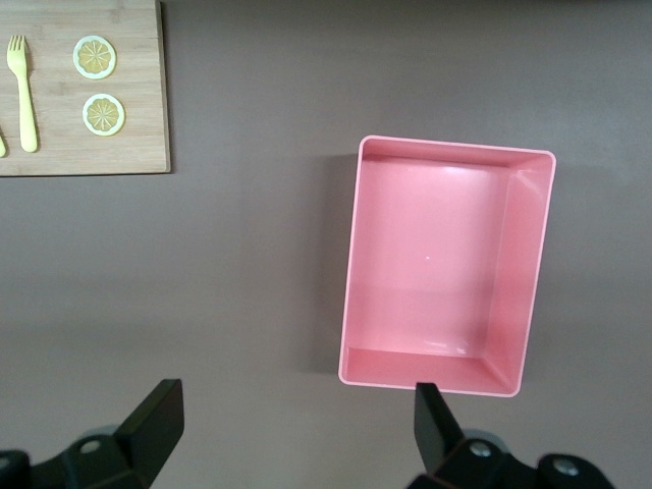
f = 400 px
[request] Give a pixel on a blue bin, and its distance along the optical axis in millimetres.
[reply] Not in view
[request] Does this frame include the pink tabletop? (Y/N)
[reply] N
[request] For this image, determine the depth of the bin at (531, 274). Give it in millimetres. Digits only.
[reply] 509
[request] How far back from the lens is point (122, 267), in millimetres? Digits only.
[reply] 605
